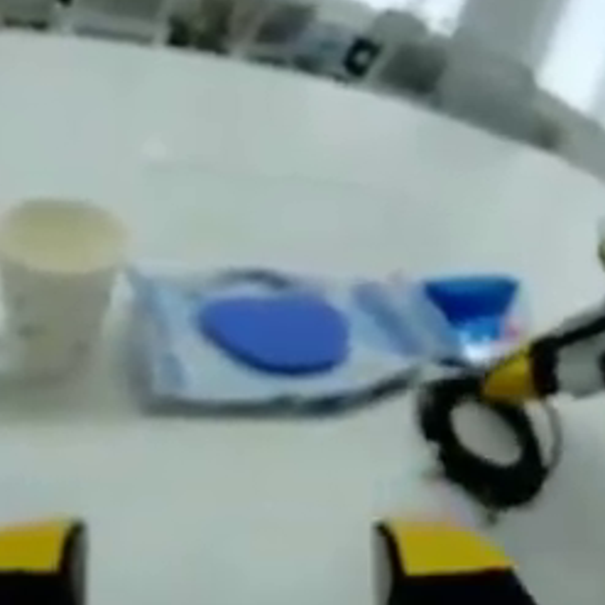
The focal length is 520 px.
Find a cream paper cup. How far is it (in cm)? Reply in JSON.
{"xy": [55, 246], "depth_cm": 24.6}
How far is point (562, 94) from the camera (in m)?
2.15
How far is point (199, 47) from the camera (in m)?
2.38
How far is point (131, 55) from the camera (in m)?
0.89
